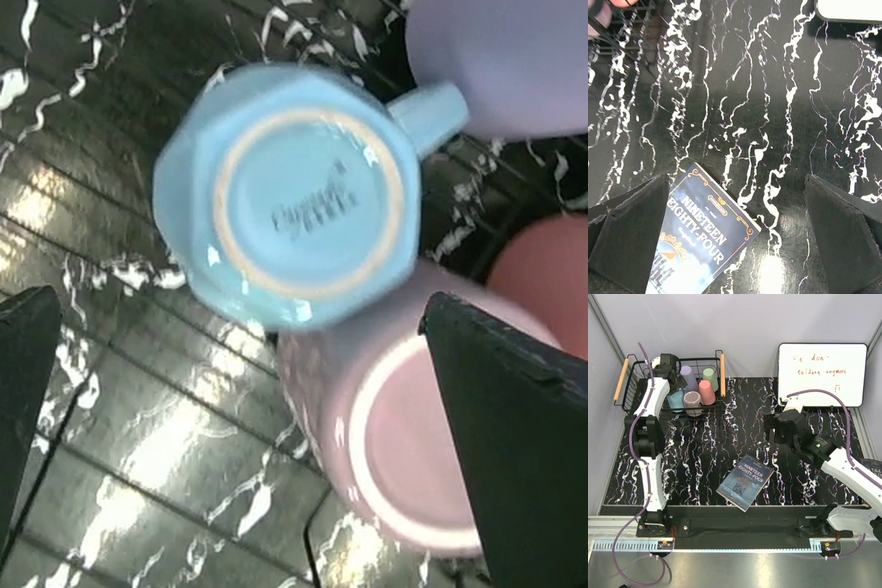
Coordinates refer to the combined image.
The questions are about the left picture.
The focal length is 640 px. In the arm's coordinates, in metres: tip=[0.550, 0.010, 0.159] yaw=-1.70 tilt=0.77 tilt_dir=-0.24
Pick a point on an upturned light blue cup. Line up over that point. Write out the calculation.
Upturned light blue cup: pixel (292, 203)
Where the gripper would land: (239, 287)
Offset right in the image ~ 0.013 m
Offset up in the image ~ 0.021 m
Image right, in the arm's axes = (cos(yaw), sin(yaw)) = (cos(-1.70), sin(-1.70)) = (-0.129, -0.992)
Image up, in the arm's axes = (-sin(yaw), cos(yaw)) = (0.992, -0.129)
Move = offset right * image right + offset up * image up = 0.013 * (-0.129, -0.992) + 0.021 * (0.992, -0.129) = (0.019, -0.016) m
New position = tip + move = (0.550, 0.010) + (0.019, -0.016) = (0.569, -0.006) m
Distance to move = sqrt(0.019**2 + (-0.016)**2) = 0.025 m
Lined up to begin with (within 0.02 m)? 0.025 >= 0.02, so no
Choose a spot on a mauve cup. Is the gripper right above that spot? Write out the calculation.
Mauve cup: pixel (398, 433)
Where the gripper would land: (239, 287)
Offset right in the image ~ 0.048 m
Offset up in the image ~ -0.047 m
Image right, in the arm's axes = (cos(yaw), sin(yaw)) = (cos(-1.70), sin(-1.70)) = (-0.129, -0.992)
Image up, in the arm's axes = (-sin(yaw), cos(yaw)) = (0.992, -0.129)
Move = offset right * image right + offset up * image up = 0.048 * (-0.129, -0.992) + (-0.047) * (0.992, -0.129) = (-0.053, -0.042) m
New position = tip + move = (0.550, 0.010) + (-0.053, -0.042) = (0.497, -0.032) m
Distance to move = sqrt((-0.053)**2 + (-0.042)**2) = 0.068 m
Lined up (within 0.02 m)? 0.068 >= 0.02, so no
